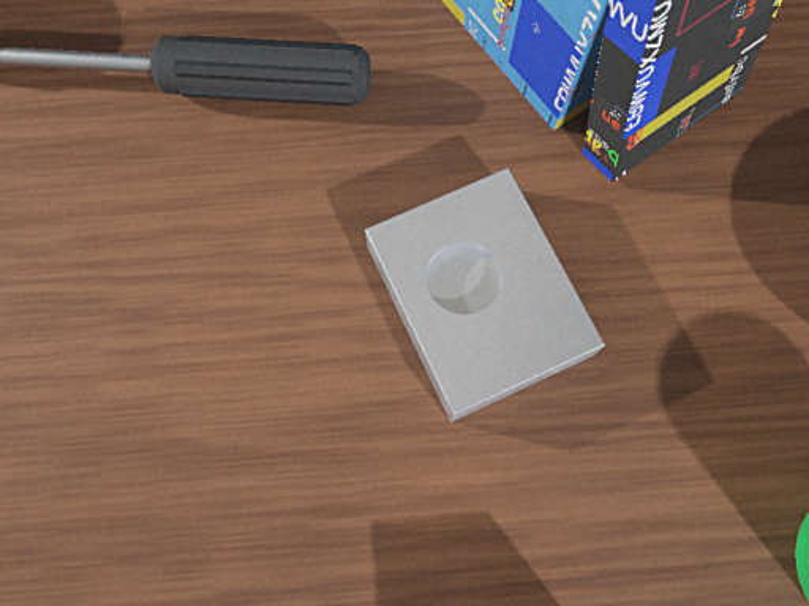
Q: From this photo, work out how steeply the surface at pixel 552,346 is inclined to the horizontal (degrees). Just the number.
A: 0
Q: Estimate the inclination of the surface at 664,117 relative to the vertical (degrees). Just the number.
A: 10
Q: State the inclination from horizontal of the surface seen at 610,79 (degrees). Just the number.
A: 90
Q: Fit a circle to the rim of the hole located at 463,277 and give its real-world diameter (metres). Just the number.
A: 0.025
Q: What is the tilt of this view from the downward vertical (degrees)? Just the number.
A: 16
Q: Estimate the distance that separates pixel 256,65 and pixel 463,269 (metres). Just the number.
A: 0.101
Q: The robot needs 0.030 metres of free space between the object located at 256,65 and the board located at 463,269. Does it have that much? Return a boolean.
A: true
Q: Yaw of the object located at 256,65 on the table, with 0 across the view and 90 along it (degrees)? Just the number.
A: 4
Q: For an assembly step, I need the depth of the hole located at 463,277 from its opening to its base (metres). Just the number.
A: 0.006
